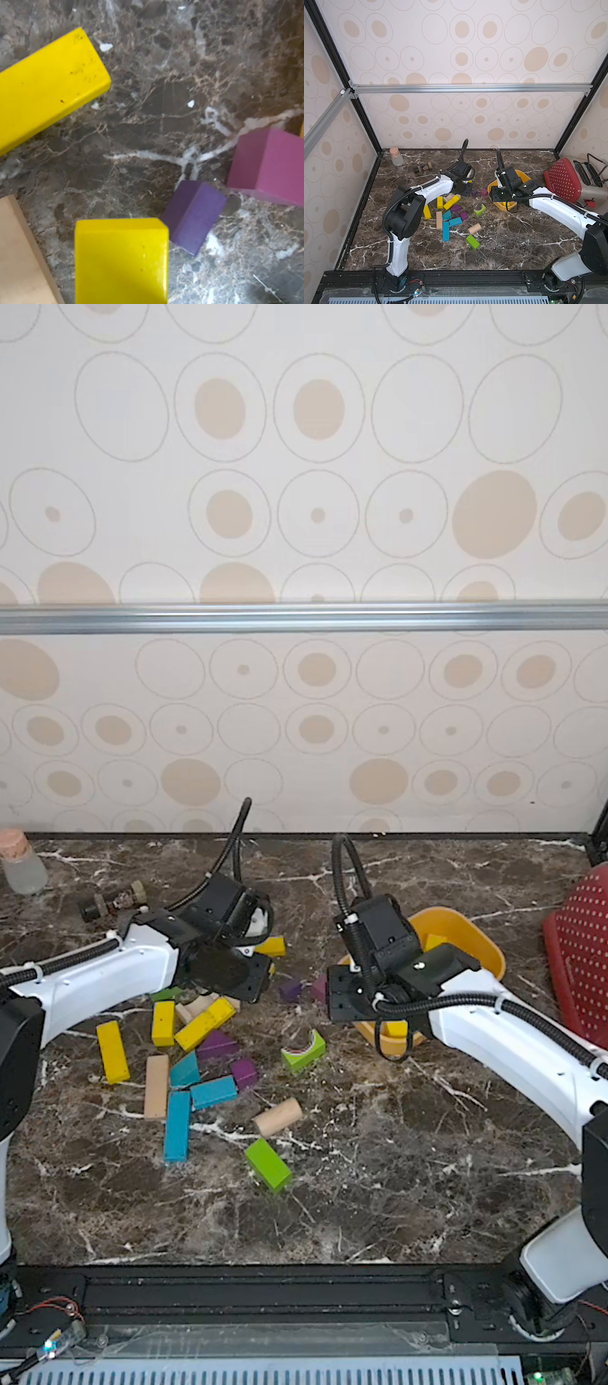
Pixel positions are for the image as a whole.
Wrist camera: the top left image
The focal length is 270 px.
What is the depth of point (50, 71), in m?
0.130
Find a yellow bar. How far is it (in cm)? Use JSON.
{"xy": [121, 271], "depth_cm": 8.4}
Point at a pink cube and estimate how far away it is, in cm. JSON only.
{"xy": [275, 167], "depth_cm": 13.0}
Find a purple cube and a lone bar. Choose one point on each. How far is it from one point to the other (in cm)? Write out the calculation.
Purple cube: at (194, 215), depth ≈ 12.4 cm
Lone bar: at (11, 105), depth ≈ 12.8 cm
Difference across the image ≈ 9.8 cm
Depth difference = 12.8 − 12.4 = 0.4 cm
Distance = √(difference across the image² + depth difference²) = √(9.8² + 0.4²) = 9.8 cm
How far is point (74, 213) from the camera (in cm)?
14.6
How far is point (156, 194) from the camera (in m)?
0.152
